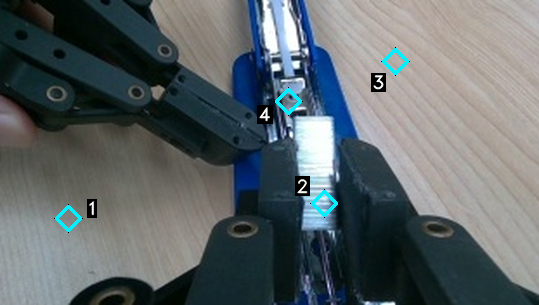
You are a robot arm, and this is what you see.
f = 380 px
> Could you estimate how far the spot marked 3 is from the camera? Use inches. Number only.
7.6
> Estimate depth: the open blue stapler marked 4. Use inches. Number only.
5.7
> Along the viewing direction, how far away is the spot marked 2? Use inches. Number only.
3.6
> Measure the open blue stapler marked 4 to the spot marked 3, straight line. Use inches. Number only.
3.2
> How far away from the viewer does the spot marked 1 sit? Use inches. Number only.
6.3
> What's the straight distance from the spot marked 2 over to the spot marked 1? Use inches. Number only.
4.7
